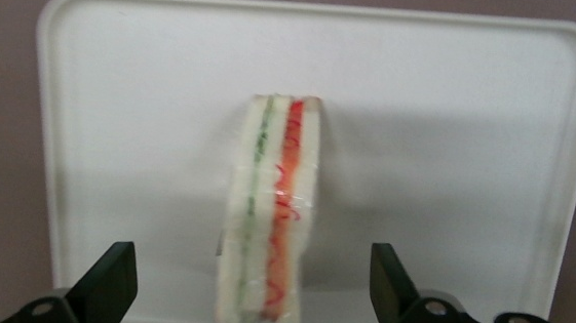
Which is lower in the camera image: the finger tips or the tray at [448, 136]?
The finger tips are lower in the camera image.
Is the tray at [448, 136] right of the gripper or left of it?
Aligning the TCP with the tray at [448, 136] requires a shift to the right.
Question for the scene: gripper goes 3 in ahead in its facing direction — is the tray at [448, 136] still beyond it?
Yes.
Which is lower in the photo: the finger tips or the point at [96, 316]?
The point at [96, 316] is lower in the photo.
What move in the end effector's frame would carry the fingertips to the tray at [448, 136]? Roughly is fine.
Using the gripper's own axes, the move from the fingertips to the tray at [448, 136] is 13 cm right, 2 cm up and 12 cm forward.
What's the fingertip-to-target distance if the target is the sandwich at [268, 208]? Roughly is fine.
The distance separating the sandwich at [268, 208] from the fingertips is 6 cm.
